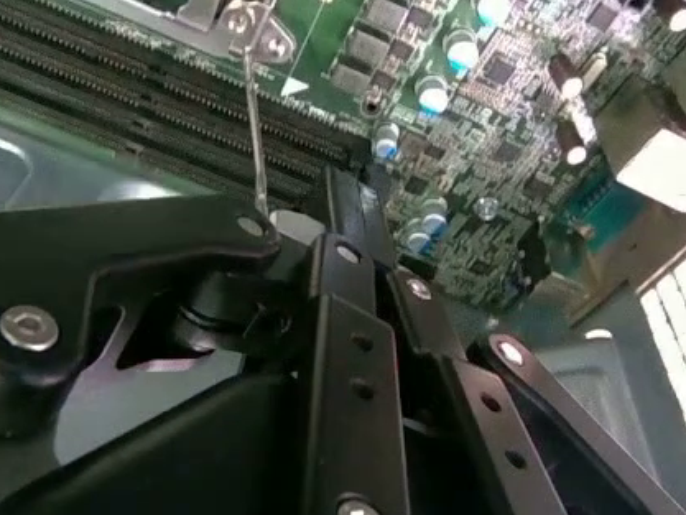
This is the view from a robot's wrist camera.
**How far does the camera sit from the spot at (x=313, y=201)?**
About 15.3 cm.

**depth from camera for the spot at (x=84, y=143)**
About 20.7 cm.

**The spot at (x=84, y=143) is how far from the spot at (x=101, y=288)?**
About 13.8 cm.

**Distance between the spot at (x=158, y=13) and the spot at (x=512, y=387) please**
About 13.1 cm.

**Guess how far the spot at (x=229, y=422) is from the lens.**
About 7.9 cm.

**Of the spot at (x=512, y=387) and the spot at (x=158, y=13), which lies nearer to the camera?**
The spot at (x=512, y=387).

